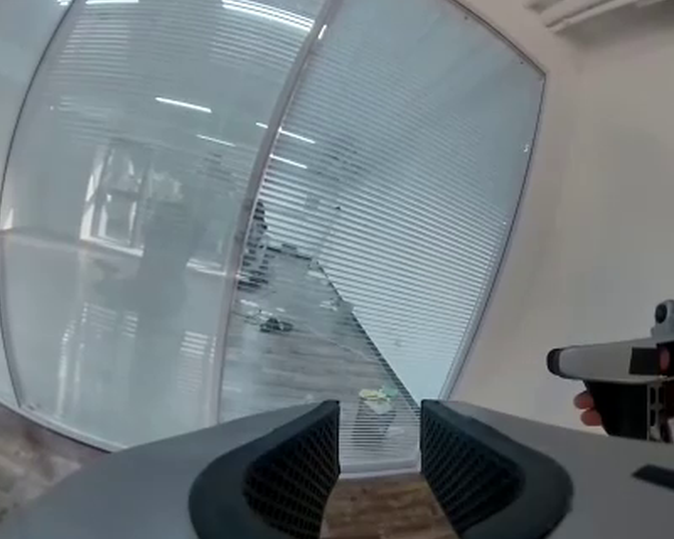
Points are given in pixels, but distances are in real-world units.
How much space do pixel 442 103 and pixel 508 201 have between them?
548mm

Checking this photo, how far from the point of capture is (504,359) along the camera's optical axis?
1053mm

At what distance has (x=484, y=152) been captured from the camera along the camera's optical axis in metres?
0.957

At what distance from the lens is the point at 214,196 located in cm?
80.3

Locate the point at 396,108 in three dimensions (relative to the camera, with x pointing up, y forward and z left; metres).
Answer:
(0.618, 0.864, -0.210)

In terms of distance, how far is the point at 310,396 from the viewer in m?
1.015

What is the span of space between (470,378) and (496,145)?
3.833 ft

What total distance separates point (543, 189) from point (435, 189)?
67.3cm

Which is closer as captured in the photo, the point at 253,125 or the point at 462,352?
the point at 253,125

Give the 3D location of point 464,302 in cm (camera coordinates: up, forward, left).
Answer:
(-15.3, 108.4, -59.1)

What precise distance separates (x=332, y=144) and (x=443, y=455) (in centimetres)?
93.6

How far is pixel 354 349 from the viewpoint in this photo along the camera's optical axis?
3.334 ft

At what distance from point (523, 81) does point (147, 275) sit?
73.29 inches

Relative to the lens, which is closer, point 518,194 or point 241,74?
point 241,74

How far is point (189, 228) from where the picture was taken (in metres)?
0.805

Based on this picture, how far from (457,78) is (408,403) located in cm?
153.9

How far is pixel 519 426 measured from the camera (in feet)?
0.214

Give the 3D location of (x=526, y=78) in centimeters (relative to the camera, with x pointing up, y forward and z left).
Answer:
(102.1, 91.9, -93.5)

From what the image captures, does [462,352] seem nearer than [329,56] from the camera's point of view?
No

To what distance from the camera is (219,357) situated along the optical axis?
90.0 cm

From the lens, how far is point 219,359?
902mm
